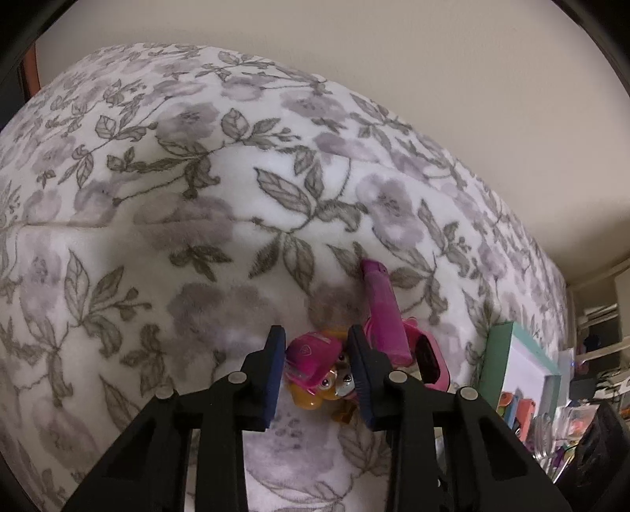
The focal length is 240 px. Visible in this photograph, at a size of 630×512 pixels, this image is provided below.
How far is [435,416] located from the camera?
0.207 ft

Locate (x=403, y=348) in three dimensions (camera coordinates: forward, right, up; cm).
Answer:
(11.2, 4.5, -4.0)

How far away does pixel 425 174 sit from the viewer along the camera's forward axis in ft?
0.781

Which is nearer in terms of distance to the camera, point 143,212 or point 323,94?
point 143,212

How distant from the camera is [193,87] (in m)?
0.188

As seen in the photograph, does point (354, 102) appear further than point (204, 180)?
Yes

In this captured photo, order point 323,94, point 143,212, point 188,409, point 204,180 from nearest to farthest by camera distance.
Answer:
point 188,409 < point 143,212 < point 204,180 < point 323,94

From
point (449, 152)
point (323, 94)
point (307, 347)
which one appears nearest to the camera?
point (307, 347)

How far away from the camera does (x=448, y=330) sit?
0.179 meters

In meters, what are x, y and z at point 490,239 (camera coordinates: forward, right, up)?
(0.246, 0.225, 0.039)

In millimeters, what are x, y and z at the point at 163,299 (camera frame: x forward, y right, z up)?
(123, -90, -18)

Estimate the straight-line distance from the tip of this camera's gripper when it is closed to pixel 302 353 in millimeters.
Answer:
21

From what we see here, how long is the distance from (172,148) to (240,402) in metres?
0.193

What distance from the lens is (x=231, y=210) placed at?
155 millimetres

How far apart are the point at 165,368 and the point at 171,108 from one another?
0.233 m

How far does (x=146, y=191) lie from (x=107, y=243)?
4.8 cm

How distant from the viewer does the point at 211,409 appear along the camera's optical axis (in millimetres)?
60

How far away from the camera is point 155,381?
10.6cm

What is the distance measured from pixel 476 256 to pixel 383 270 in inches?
5.53

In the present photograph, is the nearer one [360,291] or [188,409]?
[188,409]

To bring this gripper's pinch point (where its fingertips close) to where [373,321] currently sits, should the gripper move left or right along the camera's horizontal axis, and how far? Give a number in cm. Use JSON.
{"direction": "right", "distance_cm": 3.4}

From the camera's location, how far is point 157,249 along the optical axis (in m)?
0.128

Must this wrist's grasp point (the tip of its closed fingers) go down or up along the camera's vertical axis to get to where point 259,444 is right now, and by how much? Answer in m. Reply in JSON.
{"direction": "down", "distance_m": 0.067}

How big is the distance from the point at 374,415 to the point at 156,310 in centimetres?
12.7

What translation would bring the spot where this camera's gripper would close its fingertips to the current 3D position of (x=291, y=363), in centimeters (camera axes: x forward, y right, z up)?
(-1.9, -1.1, -1.1)

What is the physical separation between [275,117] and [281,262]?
15.2 cm

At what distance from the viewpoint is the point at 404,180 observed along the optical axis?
8.42 inches
